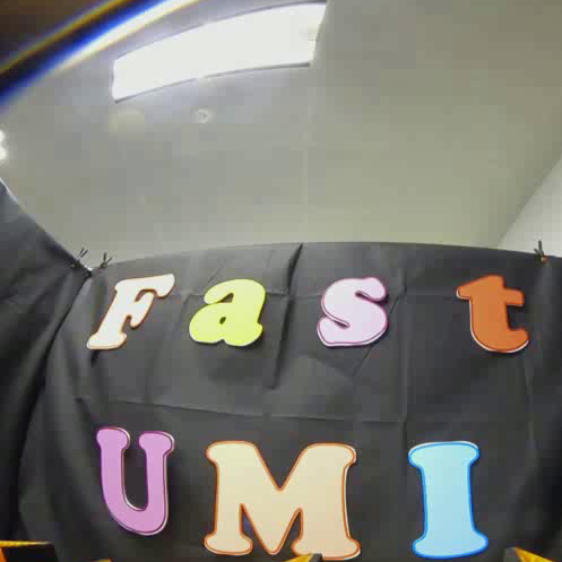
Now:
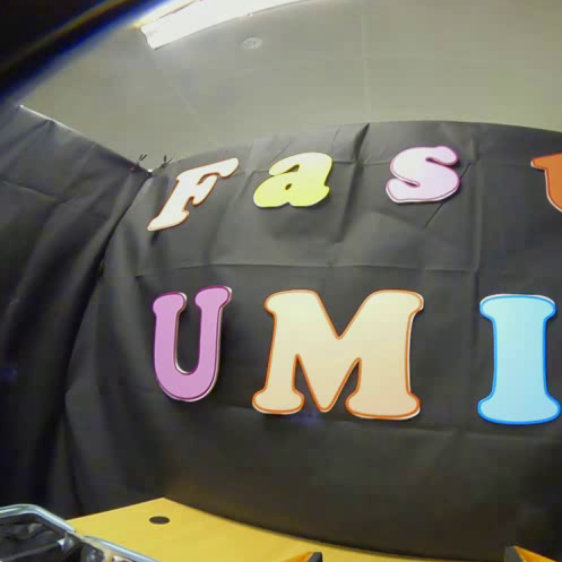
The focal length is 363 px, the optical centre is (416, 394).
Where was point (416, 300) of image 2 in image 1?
[349, 453]
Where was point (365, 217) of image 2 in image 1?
[298, 361]
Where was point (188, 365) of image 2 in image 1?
[138, 502]
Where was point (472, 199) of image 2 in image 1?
[399, 339]
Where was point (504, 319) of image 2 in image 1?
[432, 467]
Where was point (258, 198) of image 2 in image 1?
[193, 330]
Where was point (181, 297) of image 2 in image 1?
[124, 435]
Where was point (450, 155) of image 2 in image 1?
[379, 288]
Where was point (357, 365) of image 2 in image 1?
[299, 515]
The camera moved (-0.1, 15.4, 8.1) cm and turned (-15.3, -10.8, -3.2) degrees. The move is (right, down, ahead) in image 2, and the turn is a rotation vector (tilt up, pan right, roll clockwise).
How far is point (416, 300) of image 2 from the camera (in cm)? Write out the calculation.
In image 1: (349, 453)
Lens distortion: too large to triangulate
Depth by eye ≈ 78.6 cm
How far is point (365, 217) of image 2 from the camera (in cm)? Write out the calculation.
In image 1: (298, 361)
Lens distortion: too large to triangulate
Depth by eye ≈ 82.7 cm
